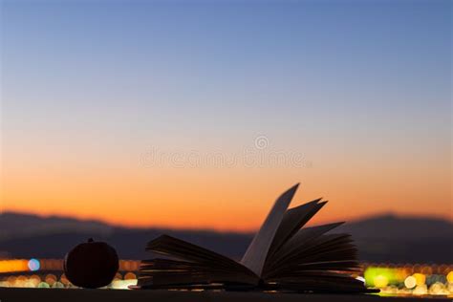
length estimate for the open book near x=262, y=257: 0.28 m
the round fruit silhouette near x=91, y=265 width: 0.07 m
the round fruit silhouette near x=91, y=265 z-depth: 1.34 m
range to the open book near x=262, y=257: 1.27 m
